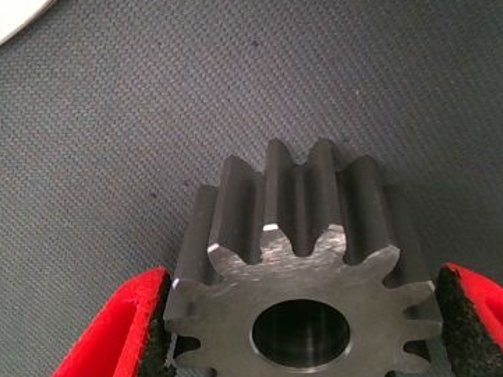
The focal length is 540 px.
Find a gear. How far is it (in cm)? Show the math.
Pixel: (276, 282)
Opposite edges: (168, 307), (404, 253)
Size in the image = √((404 − 168)² + (307 − 253)²) = 242 px
True size ≈ 3.5 cm
Distance from the camera = focal length × true size ÷ size in the image = 540 × 3.5 ÷ 242 = 7.8 cm
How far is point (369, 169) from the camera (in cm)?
9.2
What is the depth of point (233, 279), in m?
0.077
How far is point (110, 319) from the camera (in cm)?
8.1
